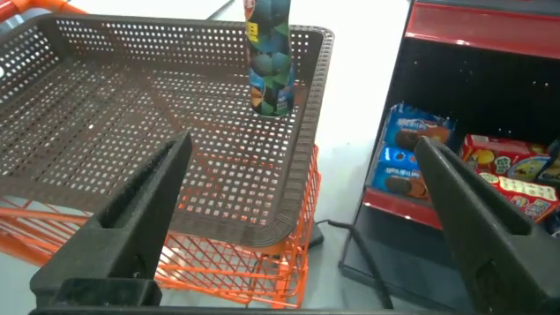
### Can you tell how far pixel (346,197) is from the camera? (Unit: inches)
50.2 inches

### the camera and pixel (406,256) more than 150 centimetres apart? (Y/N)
N

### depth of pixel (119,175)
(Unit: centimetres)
36.7 centimetres

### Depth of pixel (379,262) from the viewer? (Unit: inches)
39.4 inches

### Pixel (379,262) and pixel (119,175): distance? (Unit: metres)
0.910 metres

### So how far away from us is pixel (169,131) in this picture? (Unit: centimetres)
41.5 centimetres

